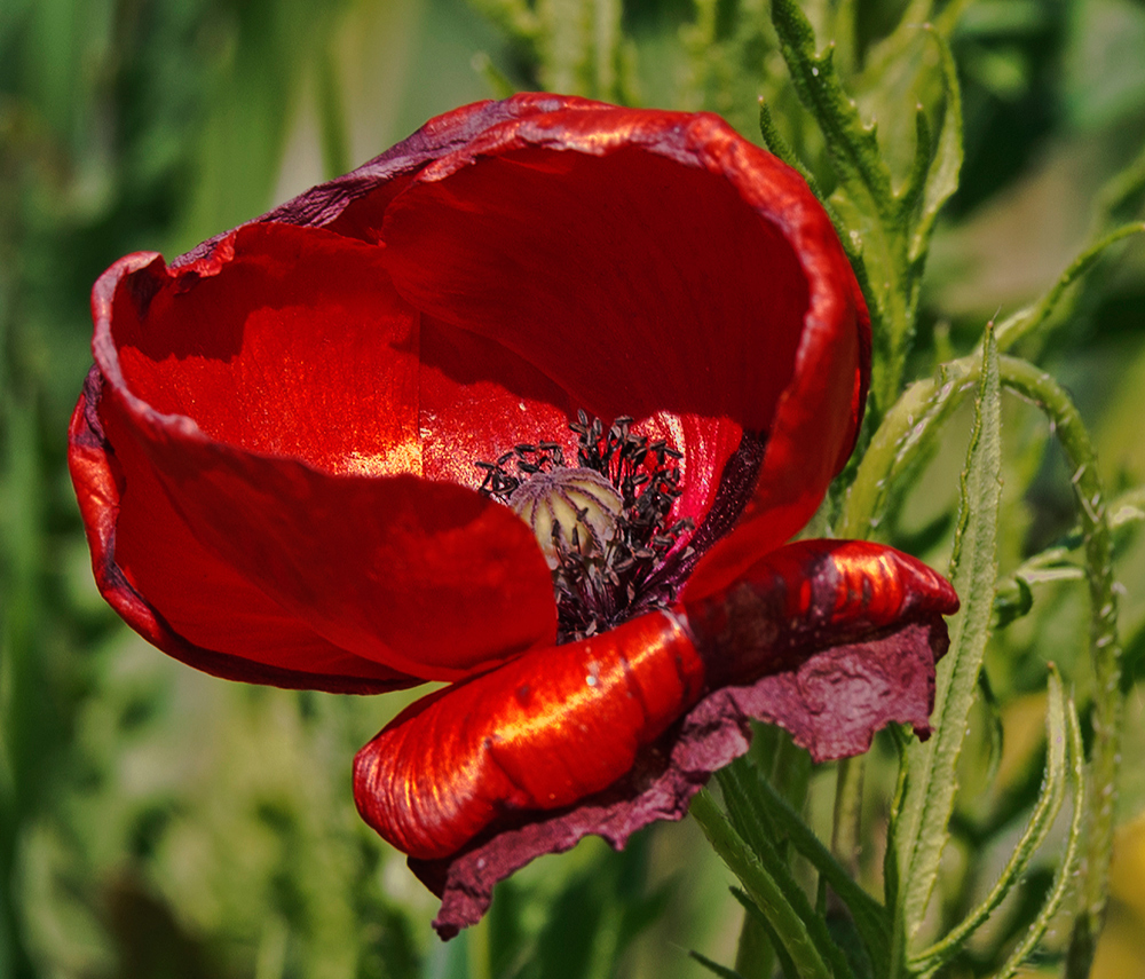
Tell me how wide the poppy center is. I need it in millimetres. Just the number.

20

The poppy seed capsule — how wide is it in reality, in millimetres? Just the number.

11

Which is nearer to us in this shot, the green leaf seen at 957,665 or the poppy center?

green leaf

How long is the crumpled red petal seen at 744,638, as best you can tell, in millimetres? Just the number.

46

